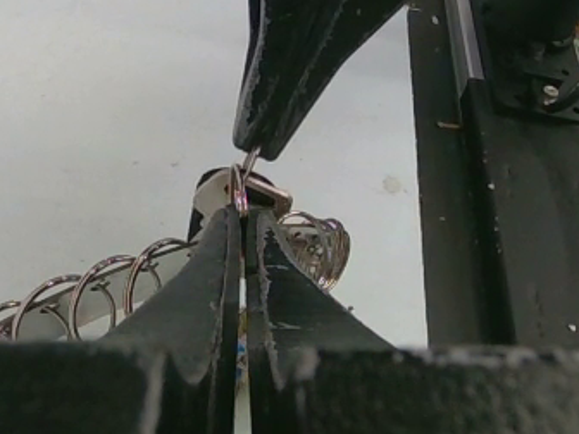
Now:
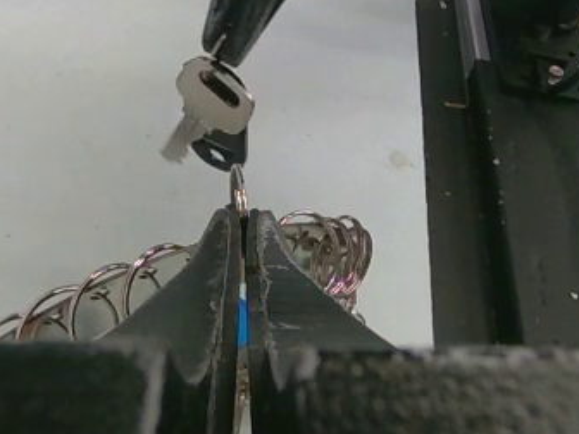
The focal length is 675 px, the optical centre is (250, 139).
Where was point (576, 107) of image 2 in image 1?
[571, 128]
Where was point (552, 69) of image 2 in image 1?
[547, 89]
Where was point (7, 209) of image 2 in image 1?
out of view
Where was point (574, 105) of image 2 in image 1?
[569, 126]
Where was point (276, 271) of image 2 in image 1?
on the gripper
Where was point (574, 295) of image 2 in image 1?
[572, 327]
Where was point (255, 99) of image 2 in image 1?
hidden
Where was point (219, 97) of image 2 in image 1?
moved
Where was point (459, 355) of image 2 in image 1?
on the gripper
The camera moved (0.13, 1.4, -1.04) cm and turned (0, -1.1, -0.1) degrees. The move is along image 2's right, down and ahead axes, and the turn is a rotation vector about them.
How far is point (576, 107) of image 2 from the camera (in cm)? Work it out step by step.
Same point in image 1: (571, 128)
Lens distortion: small
Without the rotation = (571, 128) rotated by (0, 1.1, 0.1) degrees = (587, 128)
Parallax in y = 128 − 107 = 21 px
Pixels from centre = 128 − 139 = -11 px
Depth = (focal length × move down − pixels from centre × move ahead) / parallax = (675 × 1.4 − (-11) × (-1.04)) / 21 = (945 − 11.44) / 21 = 933.56 / 21 = 44.5 cm
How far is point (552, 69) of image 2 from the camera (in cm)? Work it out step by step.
Same point in image 1: (547, 89)
Lens distortion: small
Without the rotation = (547, 89) rotated by (0, 1.1, 0.1) degrees = (563, 89)
Parallax in y = 89 − 69 = 20 px
Pixels from centre = 89 − 139 = -50 px
Depth = (focal length × move down − pixels from centre × move ahead) / parallax = (675 × 1.4 − (-50) × (-1.04)) / 20 = (945 − 52) / 20 = 893 / 20 = 44.6 cm
